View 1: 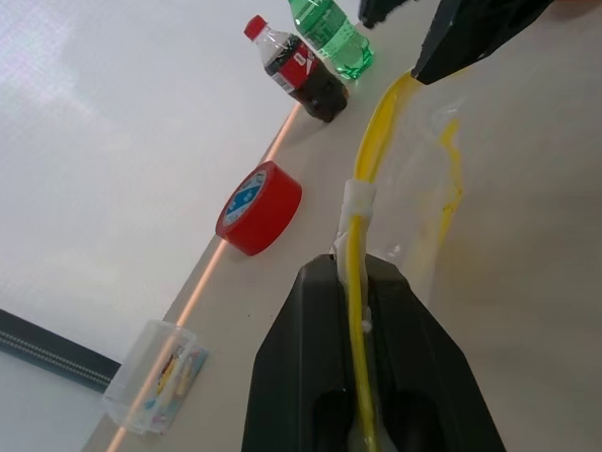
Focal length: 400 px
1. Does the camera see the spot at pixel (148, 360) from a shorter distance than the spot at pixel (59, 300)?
yep
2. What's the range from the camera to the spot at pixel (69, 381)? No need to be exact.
712 mm
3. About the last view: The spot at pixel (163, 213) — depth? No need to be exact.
785 mm
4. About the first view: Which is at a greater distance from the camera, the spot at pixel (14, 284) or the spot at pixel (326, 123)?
the spot at pixel (14, 284)
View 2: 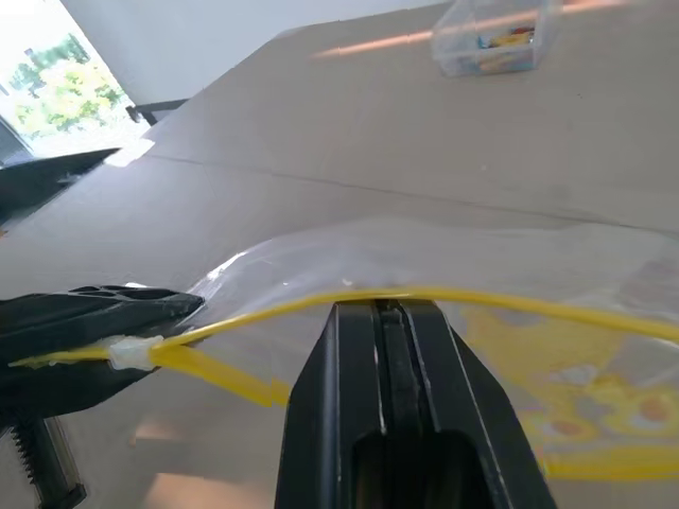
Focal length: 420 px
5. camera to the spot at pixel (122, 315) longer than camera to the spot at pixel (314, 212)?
nope
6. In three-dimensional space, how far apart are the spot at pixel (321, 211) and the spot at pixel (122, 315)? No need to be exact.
203 mm
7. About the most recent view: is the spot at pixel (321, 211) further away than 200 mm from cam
yep
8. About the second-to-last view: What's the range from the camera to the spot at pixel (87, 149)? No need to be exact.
702 mm
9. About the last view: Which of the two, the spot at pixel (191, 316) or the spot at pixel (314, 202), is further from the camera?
the spot at pixel (314, 202)
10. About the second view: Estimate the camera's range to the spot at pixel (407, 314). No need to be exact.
77 mm
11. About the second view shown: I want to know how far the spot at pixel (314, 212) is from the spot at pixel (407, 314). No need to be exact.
243 mm
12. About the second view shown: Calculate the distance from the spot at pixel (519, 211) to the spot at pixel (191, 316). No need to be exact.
191 mm
